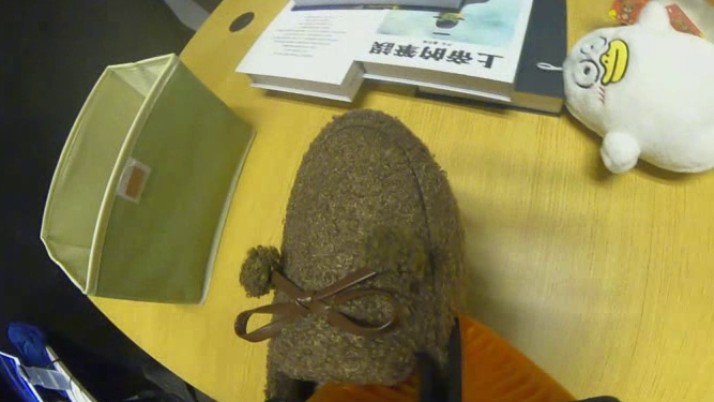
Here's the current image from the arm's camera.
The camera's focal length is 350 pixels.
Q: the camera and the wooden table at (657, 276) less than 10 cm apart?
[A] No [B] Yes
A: [A] No
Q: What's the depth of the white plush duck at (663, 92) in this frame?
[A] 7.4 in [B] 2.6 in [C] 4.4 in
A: [A] 7.4 in
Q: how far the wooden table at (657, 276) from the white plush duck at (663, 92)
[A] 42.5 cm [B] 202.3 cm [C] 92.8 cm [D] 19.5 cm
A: [D] 19.5 cm
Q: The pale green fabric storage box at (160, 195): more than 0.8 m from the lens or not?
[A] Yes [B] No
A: [B] No
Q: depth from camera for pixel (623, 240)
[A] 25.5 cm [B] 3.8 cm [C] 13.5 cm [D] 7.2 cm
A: [A] 25.5 cm
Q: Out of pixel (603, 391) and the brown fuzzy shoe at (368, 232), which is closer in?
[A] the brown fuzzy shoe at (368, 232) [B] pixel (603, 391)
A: [A] the brown fuzzy shoe at (368, 232)
